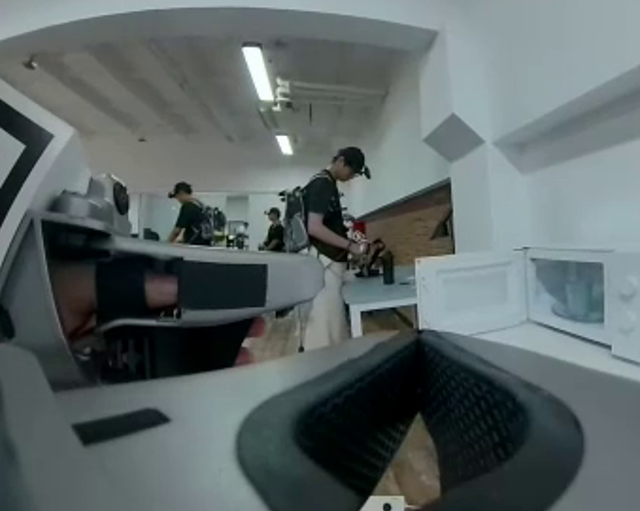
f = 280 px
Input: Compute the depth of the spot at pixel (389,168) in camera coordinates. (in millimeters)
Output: ~2993 mm
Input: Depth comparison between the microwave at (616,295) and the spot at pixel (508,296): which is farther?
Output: the spot at pixel (508,296)
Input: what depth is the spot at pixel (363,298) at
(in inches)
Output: ~63.7 in
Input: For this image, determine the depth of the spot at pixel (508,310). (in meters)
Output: ~0.755 m
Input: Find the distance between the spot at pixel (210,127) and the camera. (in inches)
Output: ~211.1 in
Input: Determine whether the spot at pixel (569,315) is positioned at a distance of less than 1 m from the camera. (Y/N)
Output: Y
